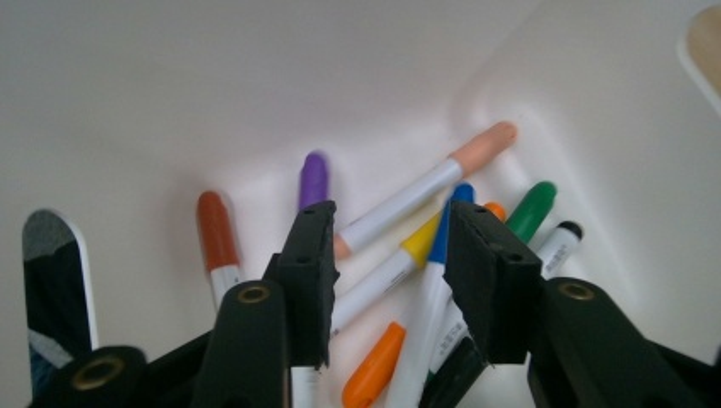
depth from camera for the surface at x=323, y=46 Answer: I'd say 15.8 centimeters.
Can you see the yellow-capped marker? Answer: Yes.
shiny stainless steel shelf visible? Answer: No.
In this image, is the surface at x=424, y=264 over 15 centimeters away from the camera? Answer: Yes.
